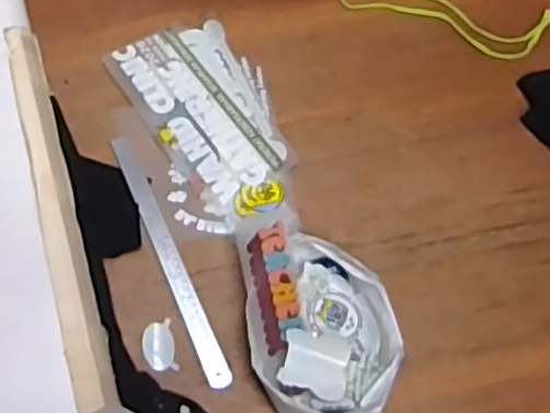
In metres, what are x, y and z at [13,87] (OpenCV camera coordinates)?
(-0.282, -0.128, 0.728)

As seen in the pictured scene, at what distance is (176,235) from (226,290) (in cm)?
9.1

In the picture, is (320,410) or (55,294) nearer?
(55,294)

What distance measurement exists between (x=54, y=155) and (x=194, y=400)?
31.2 centimetres

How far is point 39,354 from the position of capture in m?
0.649

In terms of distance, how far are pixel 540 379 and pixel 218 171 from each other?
0.444 m

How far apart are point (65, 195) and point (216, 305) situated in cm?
24.0

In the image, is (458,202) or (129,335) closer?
(129,335)

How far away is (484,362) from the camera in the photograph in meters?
0.897

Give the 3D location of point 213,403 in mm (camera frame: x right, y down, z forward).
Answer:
(-71, 219, 817)

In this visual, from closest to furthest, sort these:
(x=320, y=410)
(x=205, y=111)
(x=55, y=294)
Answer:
(x=55, y=294)
(x=320, y=410)
(x=205, y=111)

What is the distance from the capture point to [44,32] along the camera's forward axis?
942mm

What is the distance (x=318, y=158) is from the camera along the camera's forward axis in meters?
0.963

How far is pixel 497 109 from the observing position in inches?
40.39

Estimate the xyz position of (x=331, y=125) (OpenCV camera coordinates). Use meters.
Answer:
(0.075, -0.112, 0.985)

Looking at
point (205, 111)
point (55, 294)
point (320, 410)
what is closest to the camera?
point (55, 294)

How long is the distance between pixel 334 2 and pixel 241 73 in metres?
0.192

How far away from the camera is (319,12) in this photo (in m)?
1.046

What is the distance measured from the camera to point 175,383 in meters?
0.810

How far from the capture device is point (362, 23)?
105.1 cm

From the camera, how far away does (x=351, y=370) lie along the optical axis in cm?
84.4

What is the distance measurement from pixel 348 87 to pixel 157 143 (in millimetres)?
281
